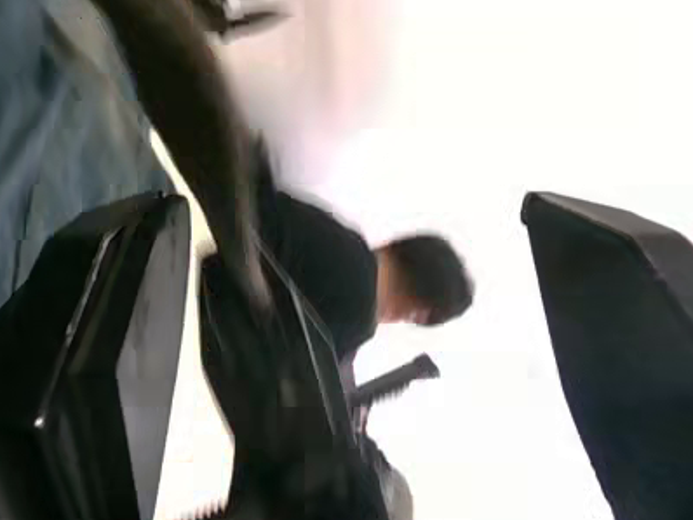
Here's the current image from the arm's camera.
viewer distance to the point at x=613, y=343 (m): 0.077
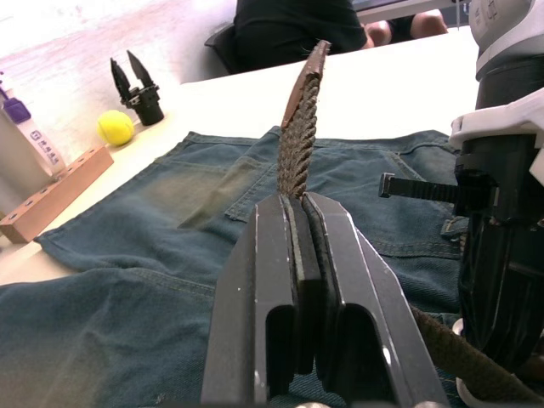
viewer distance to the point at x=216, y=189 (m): 0.395
